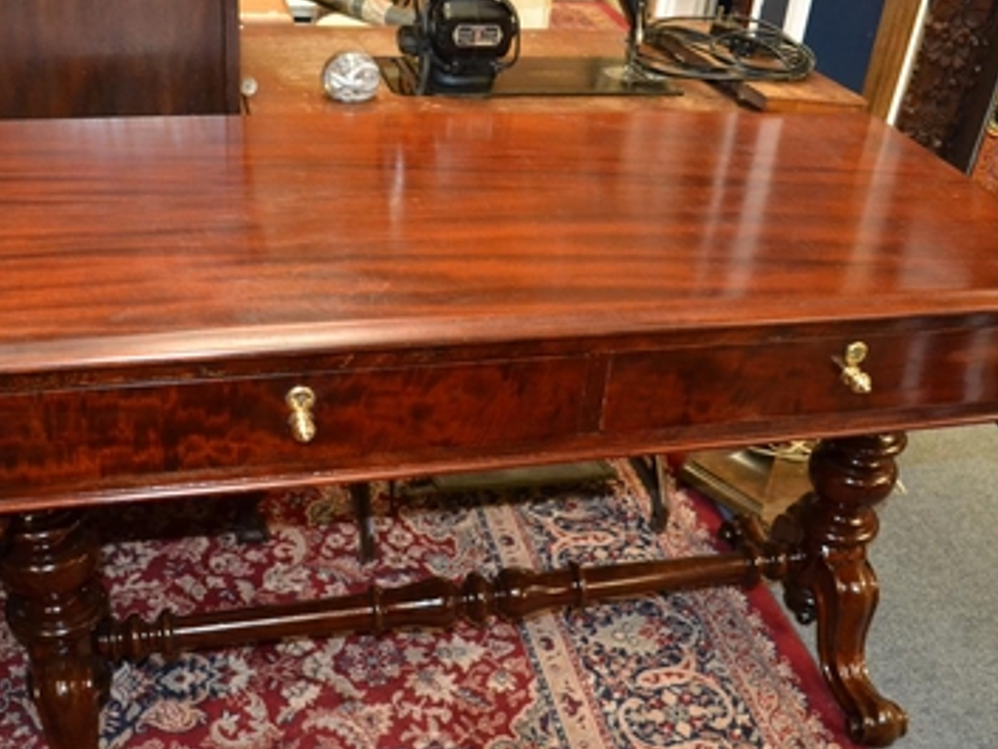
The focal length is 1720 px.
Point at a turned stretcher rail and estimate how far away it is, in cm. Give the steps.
Pixel: (428, 606)
Edges: (94, 640), (778, 566)
Span in pixels = √((778 − 94)² + (640 − 566)²) = 688 px
Real span ≈ 88.2 cm
Distance from the camera = focal length × real span ÷ span in pixels = 1720 × 88.2 ÷ 688 = 220.5 cm
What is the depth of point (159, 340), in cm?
156.3
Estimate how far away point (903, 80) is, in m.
3.001
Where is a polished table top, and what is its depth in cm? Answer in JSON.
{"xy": [442, 343], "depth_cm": 161.1}
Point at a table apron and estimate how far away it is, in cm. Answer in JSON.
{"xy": [465, 405], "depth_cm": 167.4}
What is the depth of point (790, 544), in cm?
231.0
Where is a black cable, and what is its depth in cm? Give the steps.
Pixel: (722, 49)
Edges: (640, 46), (812, 55)
Span in pixels = √((812 − 640)² + (55 − 46)²) = 172 px
Real span ≈ 25.1 cm
Distance from the camera = focal length × real span ÷ span in pixels = 1720 × 25.1 ÷ 172 = 251.0 cm
